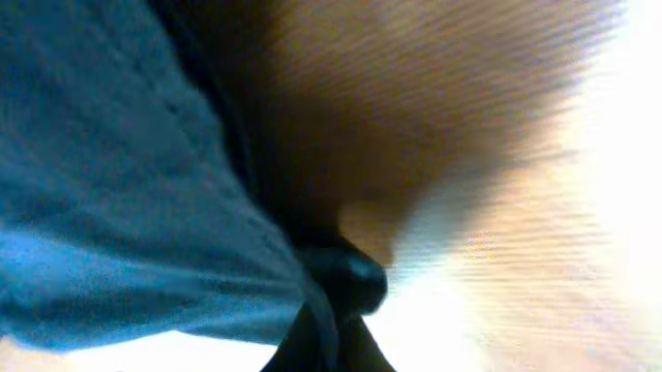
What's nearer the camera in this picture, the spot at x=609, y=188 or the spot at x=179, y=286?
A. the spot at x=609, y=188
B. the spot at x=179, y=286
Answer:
A
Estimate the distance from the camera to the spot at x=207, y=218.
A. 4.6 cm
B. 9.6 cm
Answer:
B
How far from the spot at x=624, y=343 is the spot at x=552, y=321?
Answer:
1.3 cm
